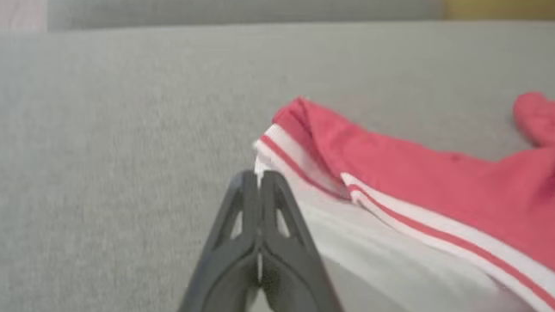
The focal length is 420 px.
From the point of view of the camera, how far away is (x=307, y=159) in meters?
0.192

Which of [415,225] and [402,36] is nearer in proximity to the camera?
[415,225]

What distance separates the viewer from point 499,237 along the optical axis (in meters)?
0.156

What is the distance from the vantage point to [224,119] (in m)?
0.262

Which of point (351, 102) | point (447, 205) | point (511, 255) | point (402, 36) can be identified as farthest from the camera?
point (402, 36)

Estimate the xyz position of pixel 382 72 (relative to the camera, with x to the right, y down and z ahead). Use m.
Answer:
(0.081, -0.065, 0.327)

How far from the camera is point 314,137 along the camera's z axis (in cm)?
19.3

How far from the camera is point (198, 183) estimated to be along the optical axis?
0.221 m

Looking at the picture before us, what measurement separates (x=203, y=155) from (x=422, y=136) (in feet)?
0.457

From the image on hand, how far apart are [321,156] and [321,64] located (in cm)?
15.3

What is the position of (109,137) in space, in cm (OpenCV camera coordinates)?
(-9.8, -1.1, 23.9)

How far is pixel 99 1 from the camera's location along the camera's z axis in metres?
0.481

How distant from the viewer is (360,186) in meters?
0.175

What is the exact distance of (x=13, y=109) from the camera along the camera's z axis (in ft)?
0.812

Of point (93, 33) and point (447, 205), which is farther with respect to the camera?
point (93, 33)

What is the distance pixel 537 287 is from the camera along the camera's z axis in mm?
141

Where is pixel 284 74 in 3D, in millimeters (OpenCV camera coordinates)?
(5, -61, 309)

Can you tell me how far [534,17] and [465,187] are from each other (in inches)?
23.28

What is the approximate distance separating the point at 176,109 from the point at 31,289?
0.436ft

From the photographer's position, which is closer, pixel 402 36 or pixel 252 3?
pixel 402 36

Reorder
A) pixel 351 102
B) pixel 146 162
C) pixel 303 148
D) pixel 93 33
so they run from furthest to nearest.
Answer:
pixel 93 33, pixel 351 102, pixel 146 162, pixel 303 148

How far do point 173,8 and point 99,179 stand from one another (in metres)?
0.347

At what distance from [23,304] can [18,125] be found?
0.119 metres
